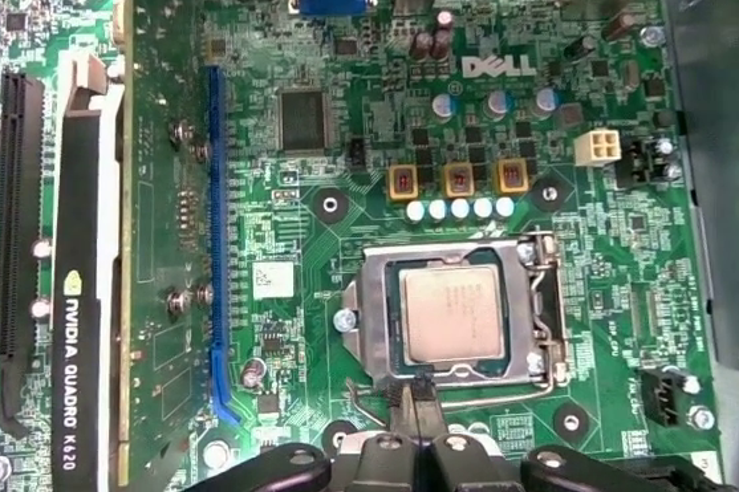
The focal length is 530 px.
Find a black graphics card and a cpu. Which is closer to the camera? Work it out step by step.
Black graphics card: at (82, 281), depth: about 10.1 cm
Cpu: at (450, 312), depth: about 16.8 cm
Depths: 10.1 < 16.8
Answer: black graphics card
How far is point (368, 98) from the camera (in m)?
0.182
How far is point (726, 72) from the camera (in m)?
0.174
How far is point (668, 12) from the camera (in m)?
0.202
